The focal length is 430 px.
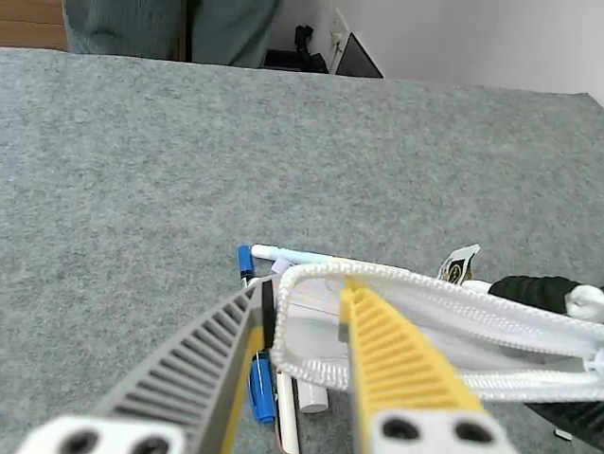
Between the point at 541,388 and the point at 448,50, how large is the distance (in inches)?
38.62

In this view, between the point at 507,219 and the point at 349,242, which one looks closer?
the point at 349,242

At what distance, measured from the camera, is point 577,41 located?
70.8 cm

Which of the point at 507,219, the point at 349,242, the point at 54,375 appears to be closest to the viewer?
the point at 54,375

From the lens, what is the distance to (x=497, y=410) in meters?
0.33

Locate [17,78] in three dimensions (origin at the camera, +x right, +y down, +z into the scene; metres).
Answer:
(-0.292, -0.153, 0.434)

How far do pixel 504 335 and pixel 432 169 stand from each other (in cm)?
39.2

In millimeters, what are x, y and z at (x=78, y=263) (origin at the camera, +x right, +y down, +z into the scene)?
(-170, 27, 324)

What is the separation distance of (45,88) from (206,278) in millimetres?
276

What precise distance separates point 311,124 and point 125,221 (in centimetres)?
24.3

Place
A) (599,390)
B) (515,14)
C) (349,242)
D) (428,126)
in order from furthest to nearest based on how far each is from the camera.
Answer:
(515,14)
(428,126)
(349,242)
(599,390)

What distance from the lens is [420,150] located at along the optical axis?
1.698 ft

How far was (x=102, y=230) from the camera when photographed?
0.35 m

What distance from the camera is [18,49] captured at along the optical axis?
462 millimetres

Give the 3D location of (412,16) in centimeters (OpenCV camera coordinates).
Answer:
(27.1, -51.8, 106.3)

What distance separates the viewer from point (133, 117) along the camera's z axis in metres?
0.44

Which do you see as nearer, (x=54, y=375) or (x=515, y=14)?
(x=54, y=375)

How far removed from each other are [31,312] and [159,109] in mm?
247

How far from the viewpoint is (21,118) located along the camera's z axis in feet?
1.31

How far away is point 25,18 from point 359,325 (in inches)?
49.44

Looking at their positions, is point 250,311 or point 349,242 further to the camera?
point 349,242

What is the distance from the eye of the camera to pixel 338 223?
41.4 cm

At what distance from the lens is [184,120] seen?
1.484ft
